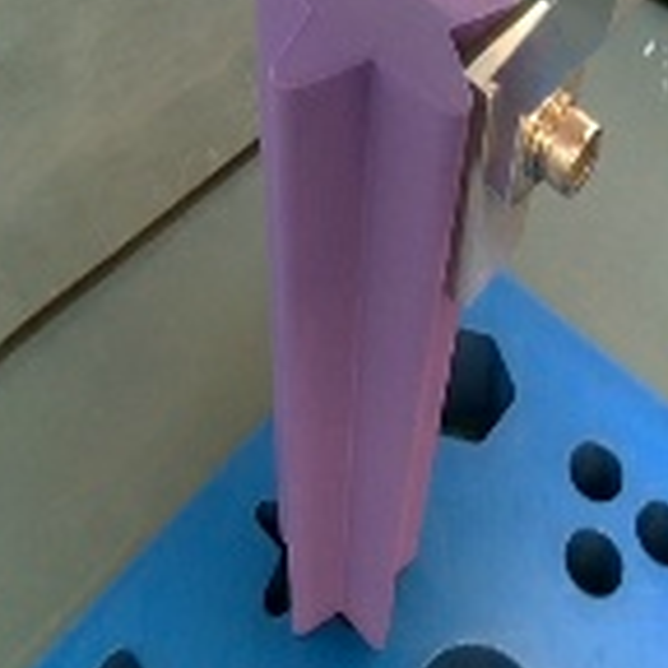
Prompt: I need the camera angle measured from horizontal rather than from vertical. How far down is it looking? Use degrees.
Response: 49 deg

